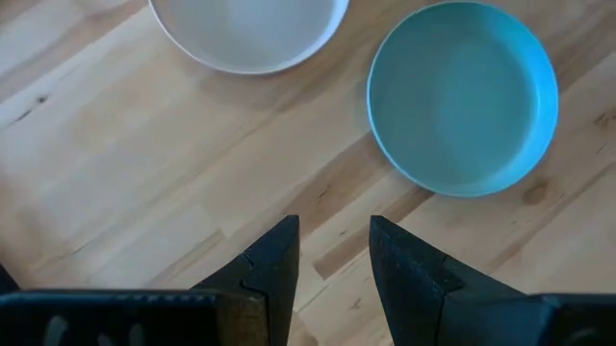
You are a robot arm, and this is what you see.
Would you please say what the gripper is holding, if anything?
The gripper is not holding anything.
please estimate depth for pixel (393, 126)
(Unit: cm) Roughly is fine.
30
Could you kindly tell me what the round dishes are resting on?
On a wooden surface.
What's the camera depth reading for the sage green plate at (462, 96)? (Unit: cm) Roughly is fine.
31
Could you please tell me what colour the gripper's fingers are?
The gripper's fingers are black.
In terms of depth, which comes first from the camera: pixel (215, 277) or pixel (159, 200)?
pixel (215, 277)
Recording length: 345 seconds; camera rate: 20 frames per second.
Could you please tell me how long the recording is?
345 seconds.
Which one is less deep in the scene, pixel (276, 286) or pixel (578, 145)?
pixel (276, 286)
